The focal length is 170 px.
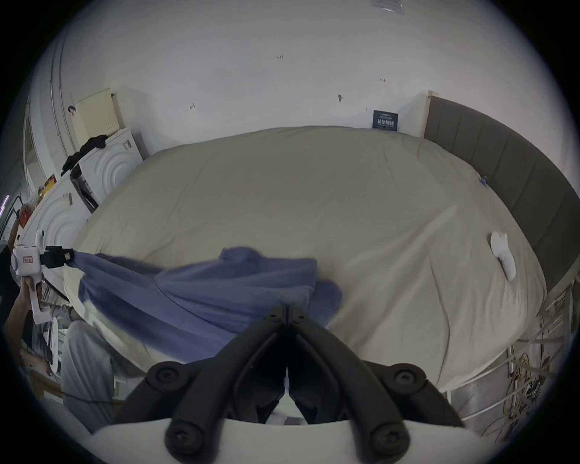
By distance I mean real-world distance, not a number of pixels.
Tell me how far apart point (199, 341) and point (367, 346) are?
0.229 meters

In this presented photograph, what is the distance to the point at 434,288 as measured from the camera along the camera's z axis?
208 mm

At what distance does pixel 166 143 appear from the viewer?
3.440ft

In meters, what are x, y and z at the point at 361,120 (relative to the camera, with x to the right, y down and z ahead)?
(0.452, -0.713, 0.882)

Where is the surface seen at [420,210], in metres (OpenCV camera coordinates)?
(0.307, -0.051, 0.327)

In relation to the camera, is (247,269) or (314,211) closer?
(247,269)

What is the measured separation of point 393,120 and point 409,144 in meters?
0.375

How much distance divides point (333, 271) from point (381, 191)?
0.867ft

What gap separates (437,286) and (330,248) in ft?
0.671

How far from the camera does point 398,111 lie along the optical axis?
779mm

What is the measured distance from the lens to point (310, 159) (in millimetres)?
527

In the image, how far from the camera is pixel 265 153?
0.599 metres

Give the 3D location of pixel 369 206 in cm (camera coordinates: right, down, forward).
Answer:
(17.5, -5.6, 35.0)

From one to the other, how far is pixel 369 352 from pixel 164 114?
64.96 inches

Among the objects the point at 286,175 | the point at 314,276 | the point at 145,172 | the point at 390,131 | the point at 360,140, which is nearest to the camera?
the point at 314,276

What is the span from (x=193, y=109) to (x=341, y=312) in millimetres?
1390

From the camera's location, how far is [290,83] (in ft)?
2.515

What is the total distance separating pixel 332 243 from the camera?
0.968 ft

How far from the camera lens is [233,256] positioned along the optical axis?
0.284m

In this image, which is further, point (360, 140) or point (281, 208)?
point (360, 140)

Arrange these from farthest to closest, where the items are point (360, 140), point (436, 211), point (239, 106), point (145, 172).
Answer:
point (239, 106) > point (145, 172) > point (360, 140) > point (436, 211)

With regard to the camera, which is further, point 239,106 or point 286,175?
point 239,106

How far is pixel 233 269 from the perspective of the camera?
26.0 centimetres
